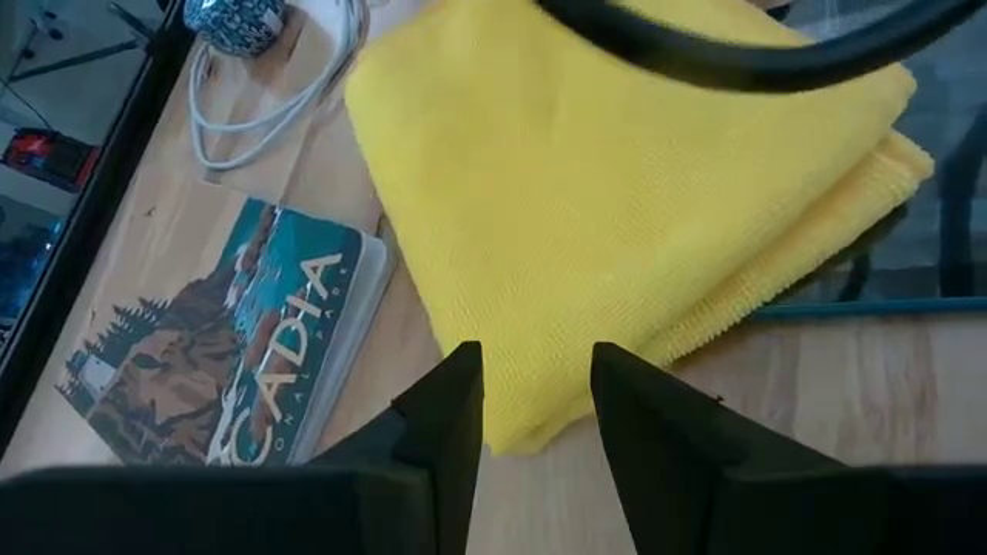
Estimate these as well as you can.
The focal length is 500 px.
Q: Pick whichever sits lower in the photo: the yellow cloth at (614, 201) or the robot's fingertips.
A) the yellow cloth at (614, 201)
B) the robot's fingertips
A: B)
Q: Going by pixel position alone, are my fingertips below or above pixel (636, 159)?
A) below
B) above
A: A)
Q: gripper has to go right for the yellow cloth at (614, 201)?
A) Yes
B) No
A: A)
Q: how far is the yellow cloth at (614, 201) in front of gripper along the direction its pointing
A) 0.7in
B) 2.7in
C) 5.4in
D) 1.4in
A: B)
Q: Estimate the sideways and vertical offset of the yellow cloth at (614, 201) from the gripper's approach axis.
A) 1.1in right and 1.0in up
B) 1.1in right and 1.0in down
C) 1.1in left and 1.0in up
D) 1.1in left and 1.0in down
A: A)
